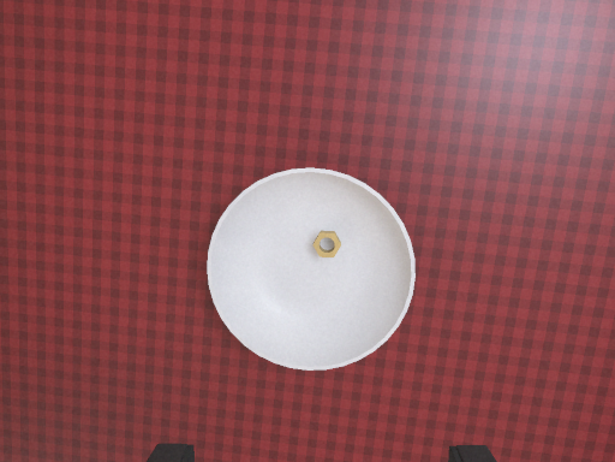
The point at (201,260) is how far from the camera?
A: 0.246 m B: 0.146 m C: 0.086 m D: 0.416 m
D
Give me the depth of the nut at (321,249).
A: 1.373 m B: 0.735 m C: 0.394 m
C
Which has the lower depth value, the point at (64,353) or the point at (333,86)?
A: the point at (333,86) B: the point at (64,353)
A
